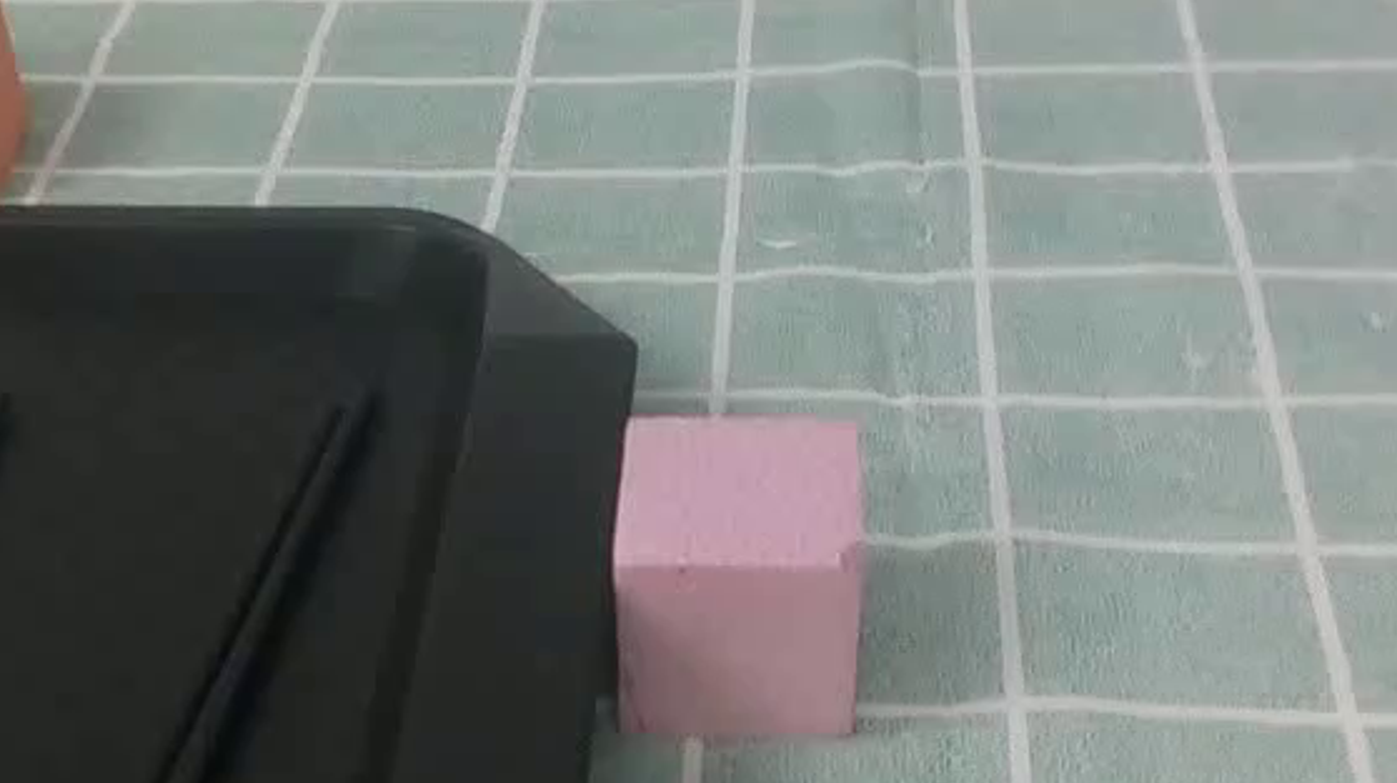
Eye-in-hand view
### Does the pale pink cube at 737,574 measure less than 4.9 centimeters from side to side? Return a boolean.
true

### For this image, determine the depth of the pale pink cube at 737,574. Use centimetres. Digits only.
31.2

